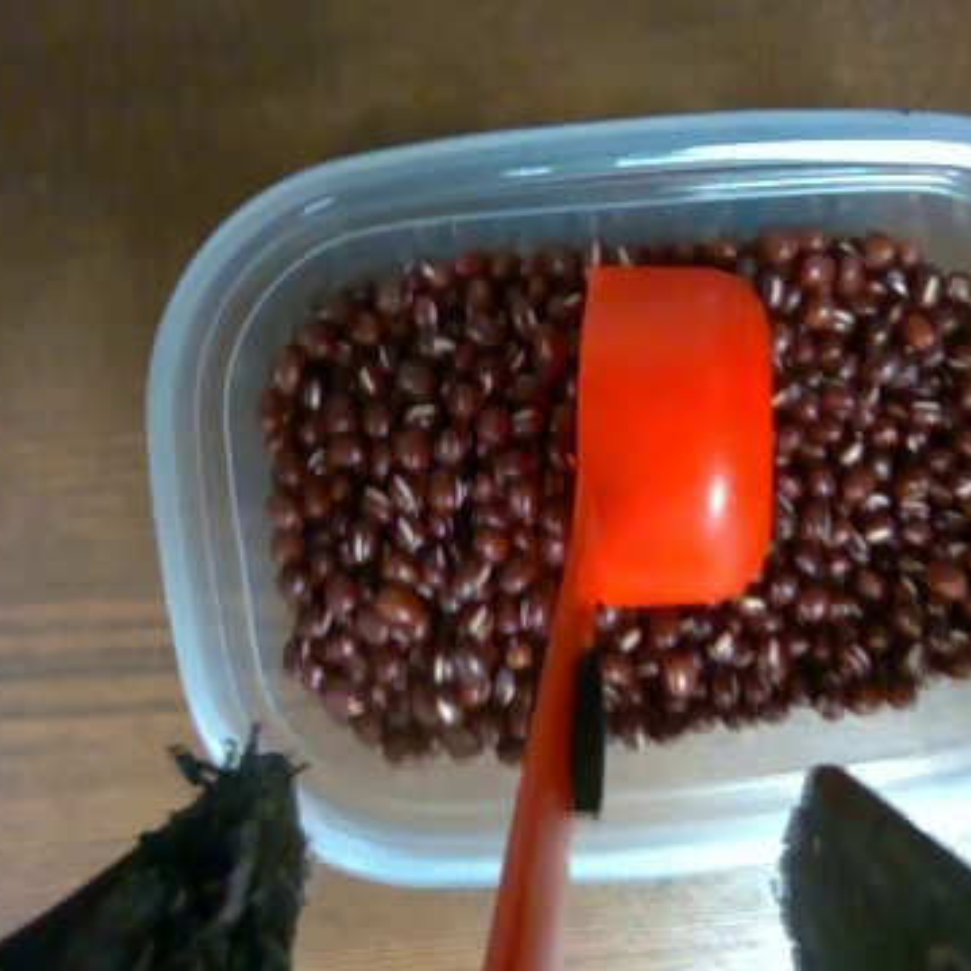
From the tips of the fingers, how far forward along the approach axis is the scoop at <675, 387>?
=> Looks like 6.3 cm.
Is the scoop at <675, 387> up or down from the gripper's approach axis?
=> Shift up.
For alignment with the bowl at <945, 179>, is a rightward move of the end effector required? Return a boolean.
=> True
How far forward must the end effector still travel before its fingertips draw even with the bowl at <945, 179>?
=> I'd say 7.7 cm.
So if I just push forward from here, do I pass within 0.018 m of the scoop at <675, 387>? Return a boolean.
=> False
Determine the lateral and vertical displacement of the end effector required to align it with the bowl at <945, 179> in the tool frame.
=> The gripper should go 6.2 cm right and 5.7 cm up.
